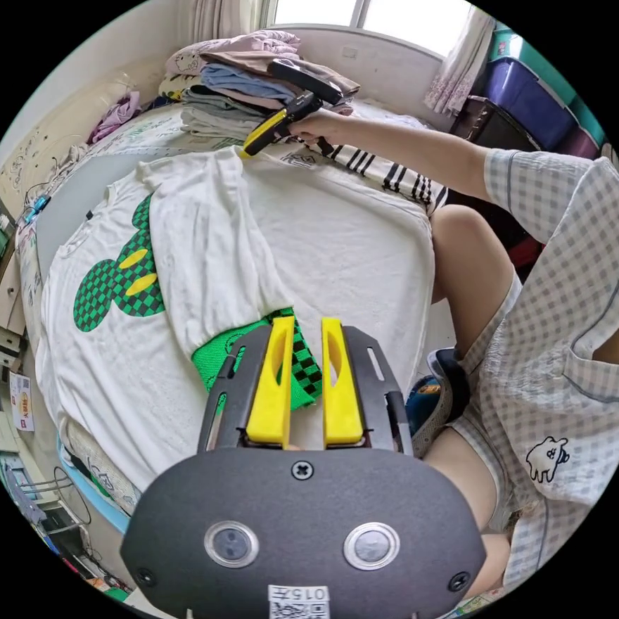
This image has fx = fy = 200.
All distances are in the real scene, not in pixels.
Prompt: distance from pixel column 269, row 301 to pixel column 179, row 169? A rough figure will do. Reply in plain English.
Response: Best guess: 40 cm.

Prompt: distance from pixel column 273, row 430 to pixel column 437, row 416? A rough figure will do. Reply in plain English.
Response: Best guess: 65 cm.

Prompt: distance from pixel column 157, row 455 to pixel column 164, row 371? A rough figure will do. Reply in plain English.
Response: Best guess: 10 cm.

Prompt: Depth check: which is nearer the camera, pixel column 273, row 430 or pixel column 157, row 455? Reply in plain English.
Response: Closer: pixel column 273, row 430

Prompt: Is pixel column 179, row 169 nearer to the point the photo was taken from than pixel column 269, row 301?
Response: no

Prompt: Estimate depth: pixel column 164, row 371. A rough figure will do. Reply in plain English.
Response: Estimated at 19 cm.

Prompt: Would you say pixel column 181, row 208 lies more than 60 cm from where the camera is?
Response: no

Prompt: Tell me how far into the scene pixel column 437, row 416 sits, measured from the camera. A rough figure will do. Reply in plain English.
Response: Somewhere near 48 cm.

